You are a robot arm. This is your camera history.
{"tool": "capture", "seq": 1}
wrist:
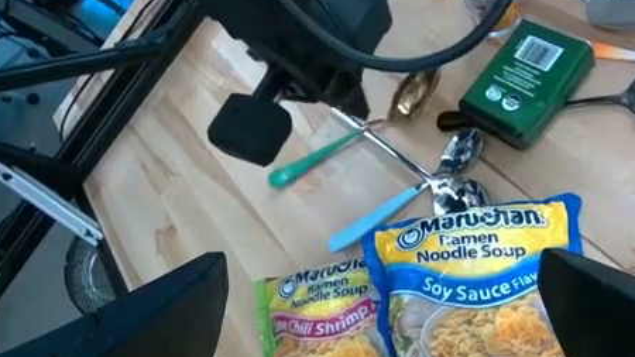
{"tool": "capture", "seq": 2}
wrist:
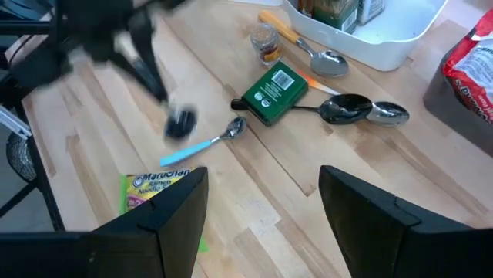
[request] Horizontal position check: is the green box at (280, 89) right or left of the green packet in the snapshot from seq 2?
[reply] Right
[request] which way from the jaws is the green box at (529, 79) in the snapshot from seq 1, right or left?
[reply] Right
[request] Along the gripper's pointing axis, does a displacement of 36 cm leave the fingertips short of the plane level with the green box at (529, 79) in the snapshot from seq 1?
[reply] No
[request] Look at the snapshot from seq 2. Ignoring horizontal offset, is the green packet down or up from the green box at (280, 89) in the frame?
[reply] Down
